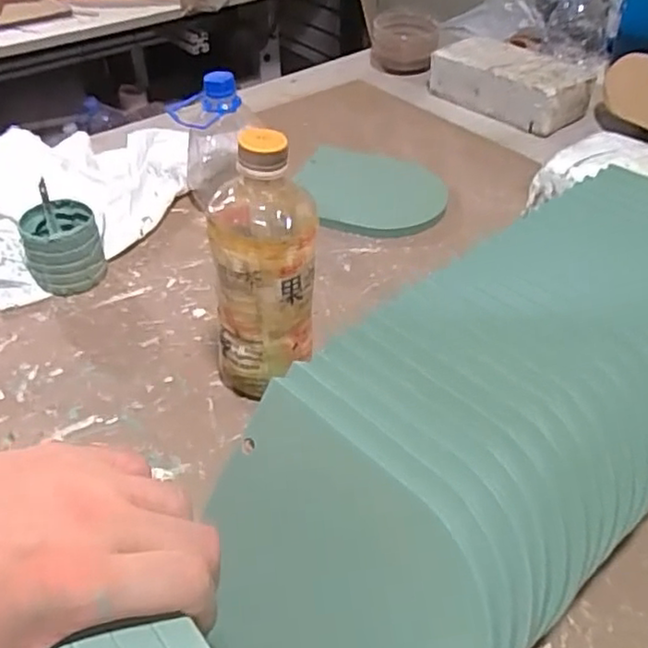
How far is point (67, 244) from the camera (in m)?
0.55
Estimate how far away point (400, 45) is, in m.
0.95
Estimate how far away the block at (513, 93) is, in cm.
86.0
